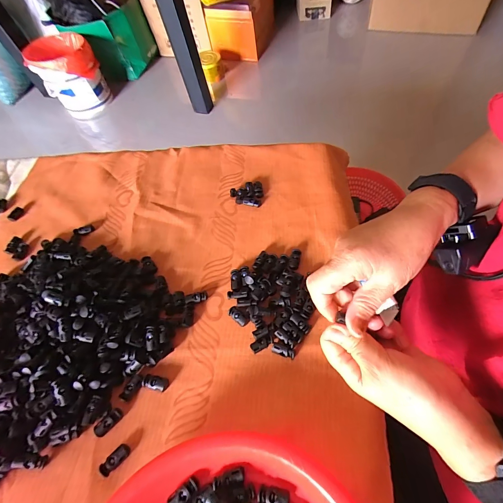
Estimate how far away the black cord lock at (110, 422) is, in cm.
30.9
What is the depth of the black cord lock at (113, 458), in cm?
29.1
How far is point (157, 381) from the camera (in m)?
0.323
